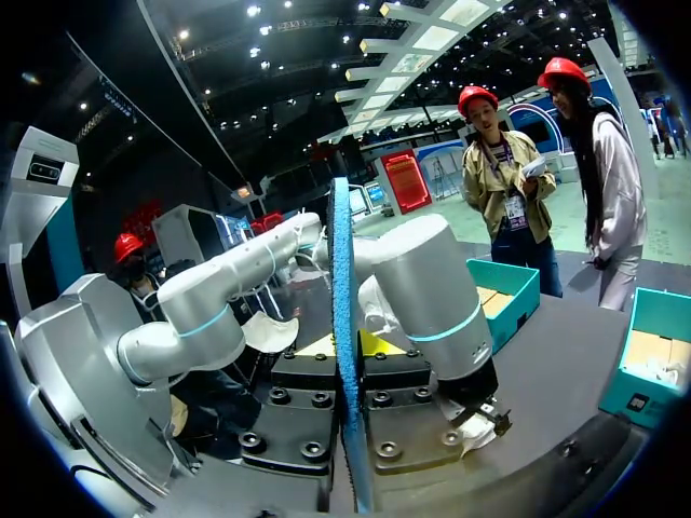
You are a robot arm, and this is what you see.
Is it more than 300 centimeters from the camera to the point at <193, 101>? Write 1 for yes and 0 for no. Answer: 1
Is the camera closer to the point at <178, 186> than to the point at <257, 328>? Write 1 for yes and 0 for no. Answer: 0
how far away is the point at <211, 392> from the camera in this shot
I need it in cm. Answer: I'd estimate 106 centimeters.
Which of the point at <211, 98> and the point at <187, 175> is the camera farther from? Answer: I think the point at <187, 175>.
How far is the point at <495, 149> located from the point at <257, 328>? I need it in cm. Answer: About 248 centimeters.
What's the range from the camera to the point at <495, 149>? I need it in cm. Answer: I'd estimate 94 centimeters.
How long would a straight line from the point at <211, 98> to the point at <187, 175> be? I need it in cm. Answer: Around 274 centimeters.
